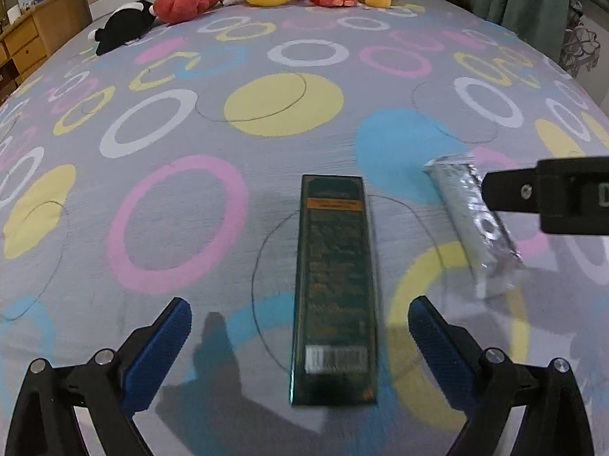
The range from the camera to the dark green box is 9.5 centimetres.
The real width of the dark green box is roughly 3.4 centimetres.
